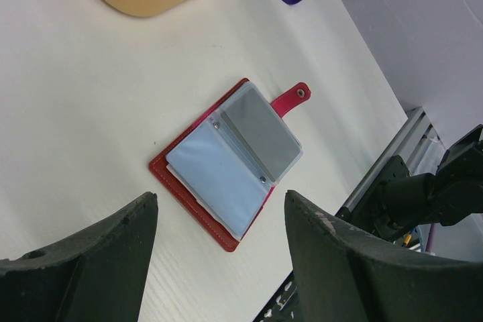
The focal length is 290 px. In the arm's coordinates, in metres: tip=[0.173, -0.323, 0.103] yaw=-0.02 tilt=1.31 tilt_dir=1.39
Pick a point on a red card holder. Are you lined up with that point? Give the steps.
Red card holder: pixel (297, 95)
Spot straight below the gripper: (156, 225)
Error right in the image ≈ 0.137 m
Error up in the image ≈ 0.149 m
Image right, in the arm's axes = (cos(yaw), sin(yaw)) = (cos(-0.02), sin(-0.02)) = (1.000, -0.020)
Image up, in the arm's axes = (-sin(yaw), cos(yaw)) = (0.020, 1.000)
Move = error right * image right + error up * image up = 0.137 * (1.000, -0.020) + 0.149 * (0.020, 1.000) = (0.140, 0.146) m
Goal = tip + move = (0.173, -0.323) + (0.140, 0.146) = (0.313, -0.177) m
Length of the move = sqrt(0.140^2 + 0.146^2) = 0.202 m
Lined up (within 0.02 m)? 0.202 >= 0.02, so no
